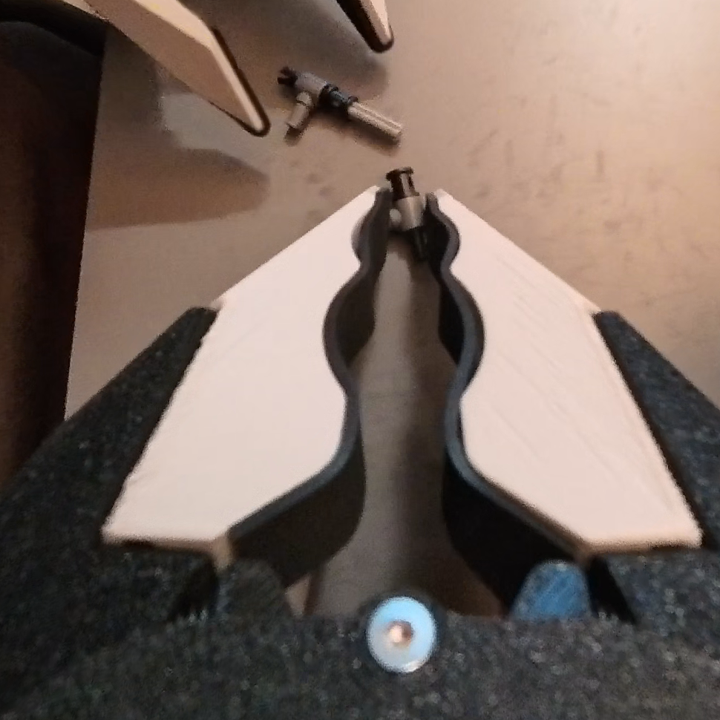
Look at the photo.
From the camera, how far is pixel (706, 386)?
13.5 centimeters

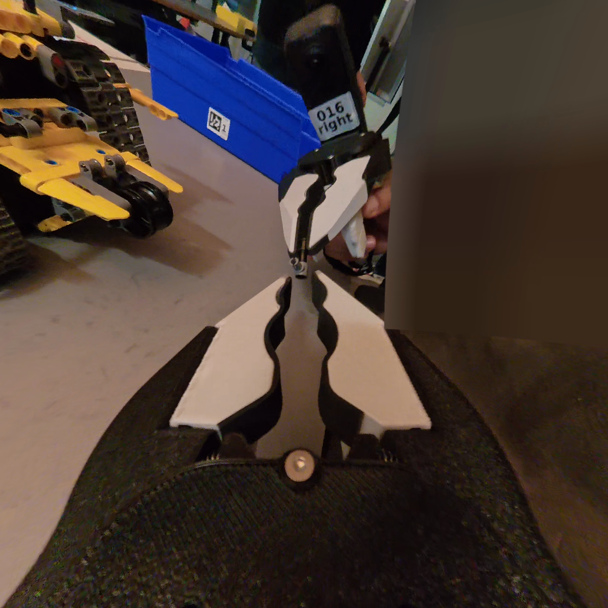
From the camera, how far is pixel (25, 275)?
16.6 centimeters

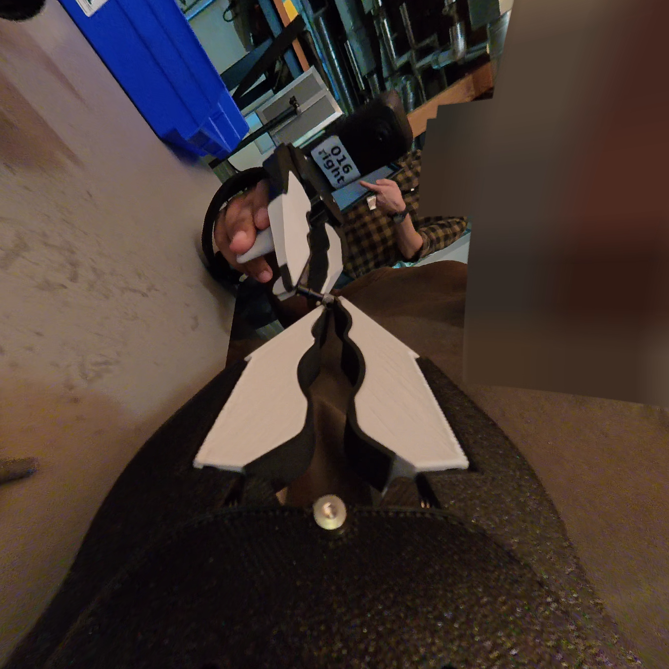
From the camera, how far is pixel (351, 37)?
403.4 centimeters

